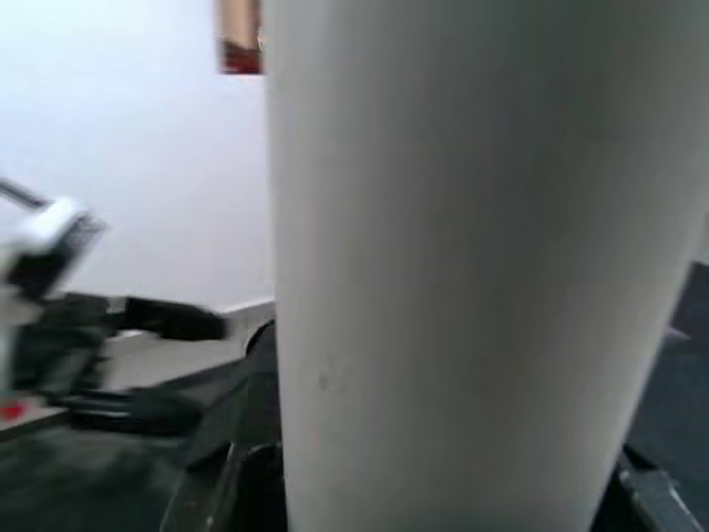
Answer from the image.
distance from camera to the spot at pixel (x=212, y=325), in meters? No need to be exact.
0.32 m or so.
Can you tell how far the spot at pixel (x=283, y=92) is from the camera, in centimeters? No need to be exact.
Estimated at 5 cm.
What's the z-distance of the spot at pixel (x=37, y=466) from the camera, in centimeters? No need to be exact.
I'd estimate 25 cm.
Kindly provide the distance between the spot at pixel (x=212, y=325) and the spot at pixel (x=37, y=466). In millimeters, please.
Straight line: 123 mm.
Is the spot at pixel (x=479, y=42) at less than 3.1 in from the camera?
yes
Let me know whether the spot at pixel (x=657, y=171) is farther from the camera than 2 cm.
yes
